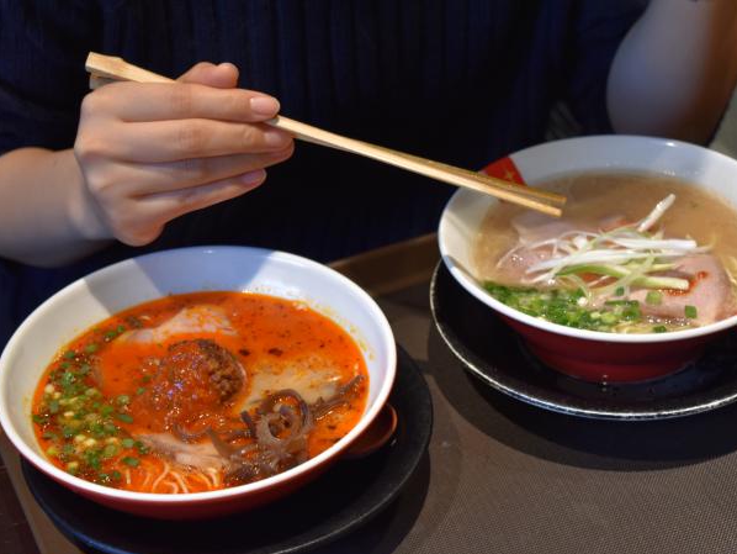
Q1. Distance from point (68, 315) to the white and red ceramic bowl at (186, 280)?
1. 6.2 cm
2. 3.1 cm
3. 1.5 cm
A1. 1

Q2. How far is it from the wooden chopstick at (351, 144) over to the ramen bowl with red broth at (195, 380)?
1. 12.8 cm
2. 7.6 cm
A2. 1

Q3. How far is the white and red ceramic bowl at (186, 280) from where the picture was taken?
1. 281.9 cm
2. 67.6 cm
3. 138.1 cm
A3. 2

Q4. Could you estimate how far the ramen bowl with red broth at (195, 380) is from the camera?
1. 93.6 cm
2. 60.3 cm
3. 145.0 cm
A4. 2

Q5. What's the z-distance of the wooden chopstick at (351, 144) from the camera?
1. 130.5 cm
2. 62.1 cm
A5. 2

